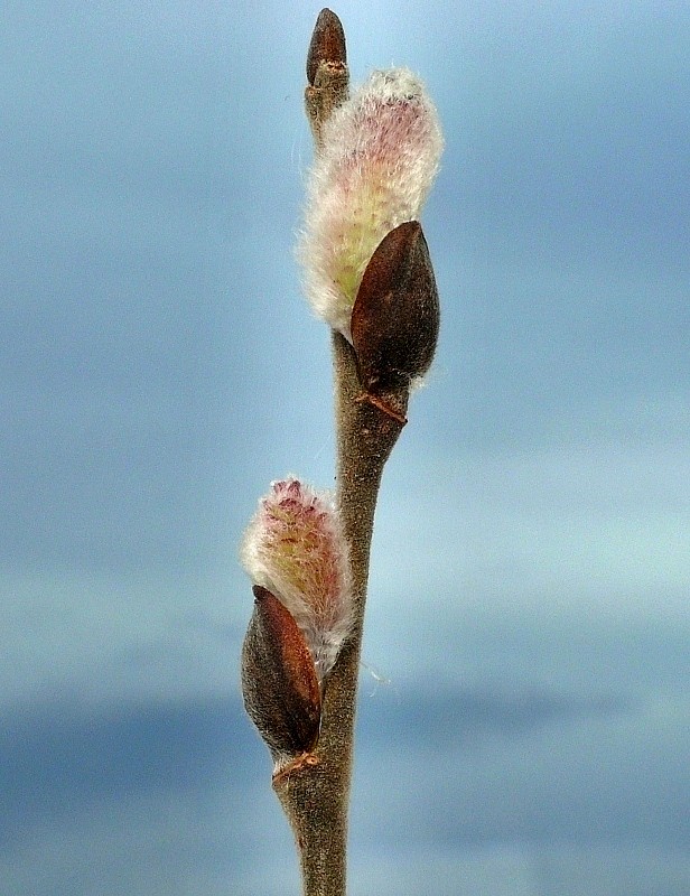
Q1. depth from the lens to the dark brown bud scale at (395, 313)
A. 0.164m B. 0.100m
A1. B

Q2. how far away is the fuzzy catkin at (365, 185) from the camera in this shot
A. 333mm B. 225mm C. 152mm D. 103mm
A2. D

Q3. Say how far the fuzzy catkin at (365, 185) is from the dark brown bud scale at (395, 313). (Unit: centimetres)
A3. 0.8cm

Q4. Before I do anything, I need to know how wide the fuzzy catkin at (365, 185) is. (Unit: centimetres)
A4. 0.7cm

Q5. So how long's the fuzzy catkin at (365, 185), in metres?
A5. 0.015m

